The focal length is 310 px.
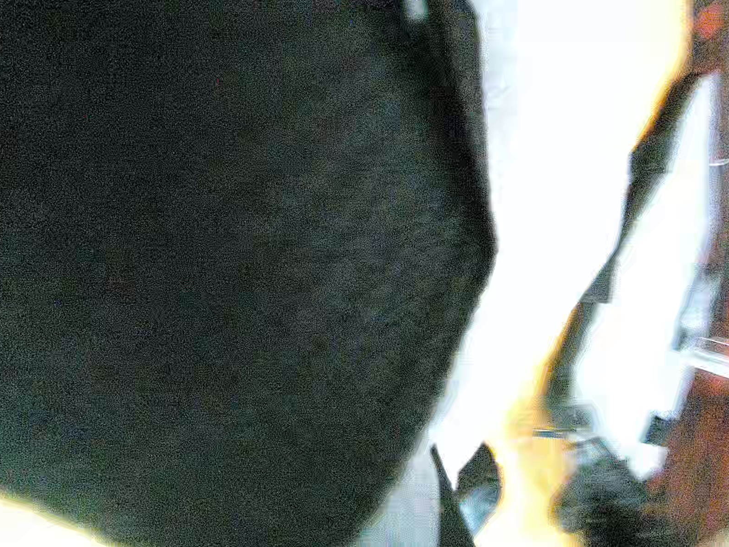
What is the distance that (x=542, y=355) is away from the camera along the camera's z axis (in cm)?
25.0

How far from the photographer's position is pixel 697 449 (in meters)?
0.585

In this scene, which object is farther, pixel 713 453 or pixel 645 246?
pixel 713 453

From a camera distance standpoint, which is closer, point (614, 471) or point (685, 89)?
point (614, 471)

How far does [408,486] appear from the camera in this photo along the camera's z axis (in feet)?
0.325

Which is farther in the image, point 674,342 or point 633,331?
point 674,342

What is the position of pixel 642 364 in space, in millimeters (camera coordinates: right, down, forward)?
(342, 104, 352)

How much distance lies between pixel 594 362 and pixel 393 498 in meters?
0.275

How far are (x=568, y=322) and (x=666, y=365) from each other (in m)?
0.327

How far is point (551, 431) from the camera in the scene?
282mm

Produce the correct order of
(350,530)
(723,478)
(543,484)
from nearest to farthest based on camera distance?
(350,530) < (543,484) < (723,478)

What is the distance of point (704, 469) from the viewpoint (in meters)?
0.563

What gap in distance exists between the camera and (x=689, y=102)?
0.282m

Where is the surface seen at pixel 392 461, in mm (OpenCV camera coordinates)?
(10, 63, 110)

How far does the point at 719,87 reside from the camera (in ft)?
1.064

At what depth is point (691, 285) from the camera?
1.356ft

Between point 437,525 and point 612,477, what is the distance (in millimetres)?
252

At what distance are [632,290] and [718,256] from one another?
0.398 m

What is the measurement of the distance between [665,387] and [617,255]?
1.142 ft

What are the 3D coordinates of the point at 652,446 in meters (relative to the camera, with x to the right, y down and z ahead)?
(0.453, 0.255, 0.447)

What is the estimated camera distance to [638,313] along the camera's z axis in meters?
0.310

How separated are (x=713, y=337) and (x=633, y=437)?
43.4cm

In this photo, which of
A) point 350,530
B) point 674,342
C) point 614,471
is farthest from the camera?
point 674,342
